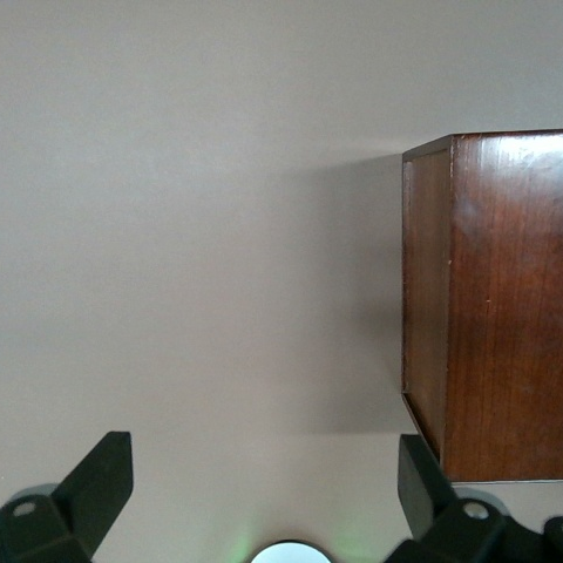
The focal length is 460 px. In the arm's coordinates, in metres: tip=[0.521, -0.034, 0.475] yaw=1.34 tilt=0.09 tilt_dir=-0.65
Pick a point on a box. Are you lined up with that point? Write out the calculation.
Box: at (548, 304)
Spot straight below the gripper: (298, 273)
Gap right in the picture ≈ 0.239 m
Gap up in the picture ≈ -0.002 m
Picture right, in the arm's axes = (cos(yaw), sin(yaw)) = (cos(1.34), sin(1.34)) = (0.229, 0.973)
Picture up, in the arm's axes = (-sin(yaw), cos(yaw)) = (-0.973, 0.229)
Move = gap right * picture right + gap up * picture up = 0.239 * (0.229, 0.973) + (-0.002) * (-0.973, 0.229) = (0.057, 0.232) m
New position = tip + move = (0.521, -0.034) + (0.057, 0.232) = (0.578, 0.198) m
Length of the move = sqrt(0.057^2 + 0.232^2) = 0.239 m
Lined up (within 0.02 m)? 0.239 >= 0.02, so no
